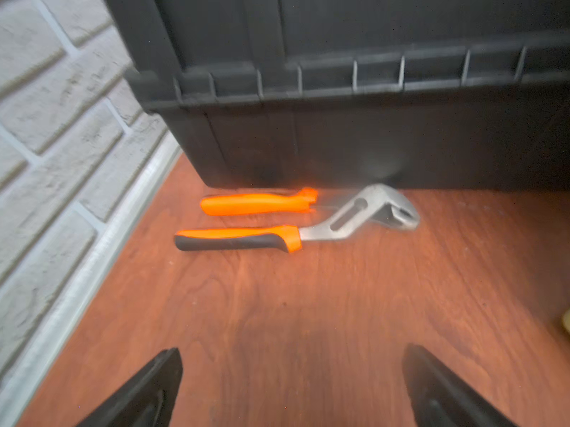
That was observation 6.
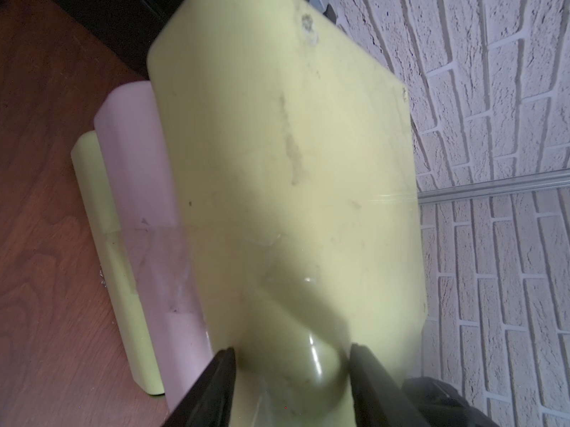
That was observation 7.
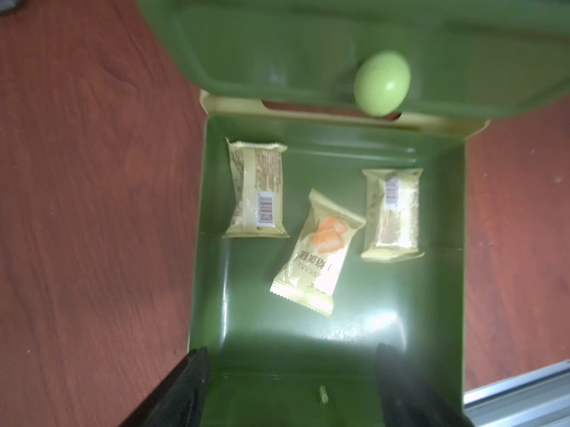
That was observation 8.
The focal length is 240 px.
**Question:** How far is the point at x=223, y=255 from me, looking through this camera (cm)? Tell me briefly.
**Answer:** Maybe 21.3 cm.

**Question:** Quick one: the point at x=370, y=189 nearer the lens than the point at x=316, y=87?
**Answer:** no

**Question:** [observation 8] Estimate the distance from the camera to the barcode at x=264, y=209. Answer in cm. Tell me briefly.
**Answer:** Somewhere near 20.2 cm.

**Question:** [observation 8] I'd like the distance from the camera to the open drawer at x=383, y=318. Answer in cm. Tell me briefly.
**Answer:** 21.6 cm, roughly.

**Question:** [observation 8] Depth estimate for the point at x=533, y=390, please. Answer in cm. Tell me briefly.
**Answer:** Close to 21.5 cm.

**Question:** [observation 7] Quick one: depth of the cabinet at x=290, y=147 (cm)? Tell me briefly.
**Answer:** Depth: 8.0 cm.

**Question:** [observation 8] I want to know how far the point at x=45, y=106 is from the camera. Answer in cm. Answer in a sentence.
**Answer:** Its depth is about 22.9 cm.

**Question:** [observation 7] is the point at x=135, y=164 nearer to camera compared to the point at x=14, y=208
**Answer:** yes

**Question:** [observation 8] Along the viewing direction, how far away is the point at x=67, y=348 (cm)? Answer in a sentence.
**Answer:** The camera is 21.6 cm from the point at x=67, y=348.

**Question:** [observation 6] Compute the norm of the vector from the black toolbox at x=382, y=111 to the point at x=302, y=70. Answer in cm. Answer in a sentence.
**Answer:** I'd say 5.9 cm.

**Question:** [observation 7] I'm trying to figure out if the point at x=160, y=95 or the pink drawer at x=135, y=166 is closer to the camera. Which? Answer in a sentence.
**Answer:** The point at x=160, y=95 is closer to the camera.

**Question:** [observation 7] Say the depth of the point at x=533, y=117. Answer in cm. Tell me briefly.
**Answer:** 46.7 cm.

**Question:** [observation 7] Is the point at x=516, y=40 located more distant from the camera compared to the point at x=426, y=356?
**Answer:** no

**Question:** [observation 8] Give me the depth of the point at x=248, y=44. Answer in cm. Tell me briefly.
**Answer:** 10.2 cm, roughly.

